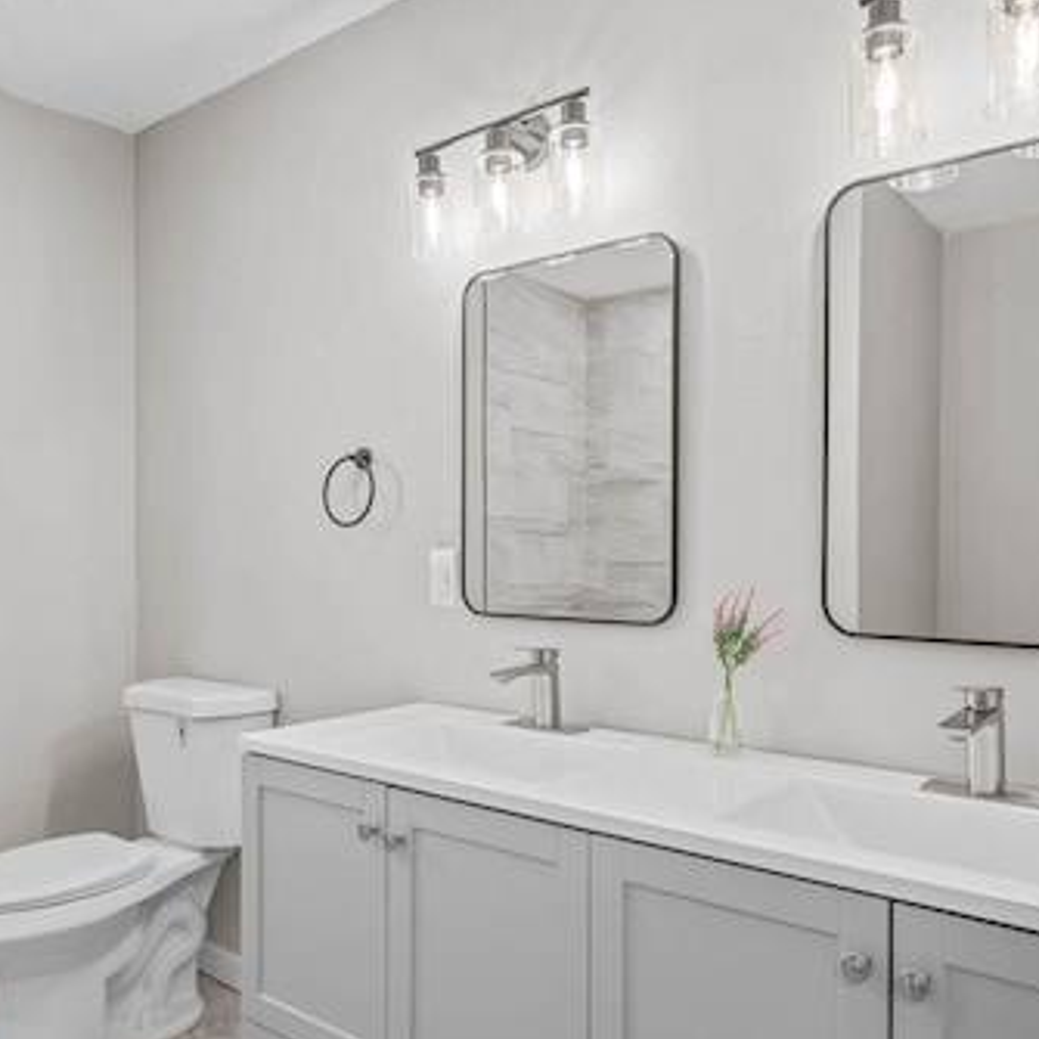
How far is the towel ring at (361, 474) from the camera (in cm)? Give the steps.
Edge pixels: (350, 450), (349, 530)
Real size: about 19.7 cm
Size in the image = sqrt((350 - 349)^2 + (530 - 450)^2) = 80 px
Focal length: about 1020 px
Distance = focal length * real size / size in the image = 1020 * 19.7 / 80 = 251.2 cm
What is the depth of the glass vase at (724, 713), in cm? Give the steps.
Edge pixels: (722, 673), (728, 753)
Real size: about 13.8 cm
Size in the image = sqrt((728 - 722)^2 + (753 - 673)^2) = 80 px
Distance = focal length * real size / size in the image = 1020 * 13.8 / 80 = 175.9 cm
